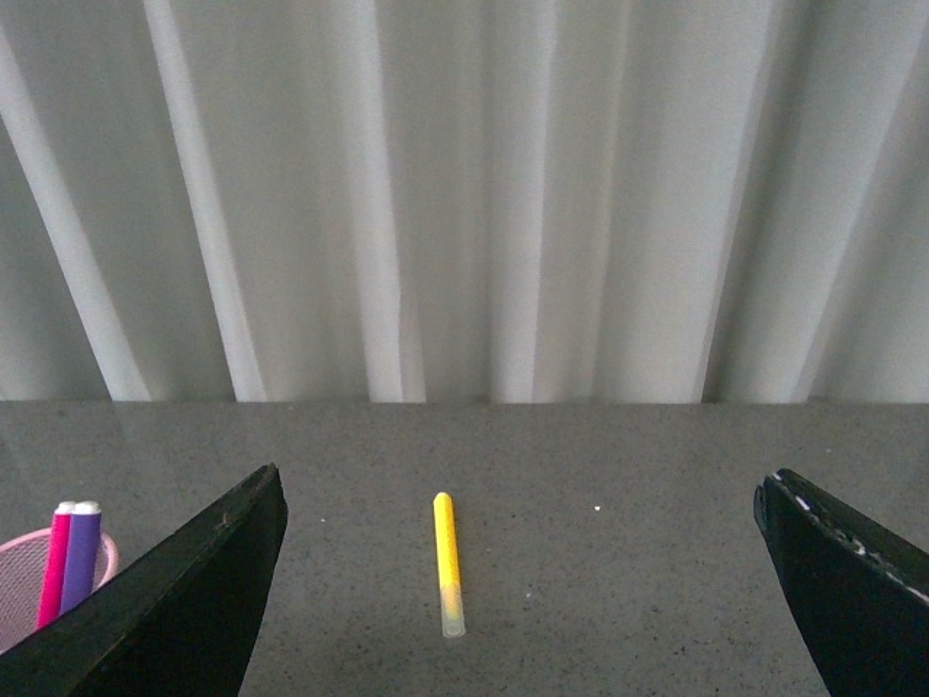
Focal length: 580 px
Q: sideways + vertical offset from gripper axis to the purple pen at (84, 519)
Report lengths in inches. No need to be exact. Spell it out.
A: nine inches to the left, seven inches down
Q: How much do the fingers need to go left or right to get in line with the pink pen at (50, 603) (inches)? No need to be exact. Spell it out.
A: ten inches to the left
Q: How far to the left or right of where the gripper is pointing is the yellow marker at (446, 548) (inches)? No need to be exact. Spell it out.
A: one inch to the left
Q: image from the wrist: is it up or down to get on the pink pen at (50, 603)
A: down
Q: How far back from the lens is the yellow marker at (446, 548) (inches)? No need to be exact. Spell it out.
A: seventeen inches
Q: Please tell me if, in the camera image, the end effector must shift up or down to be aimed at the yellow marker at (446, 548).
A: down
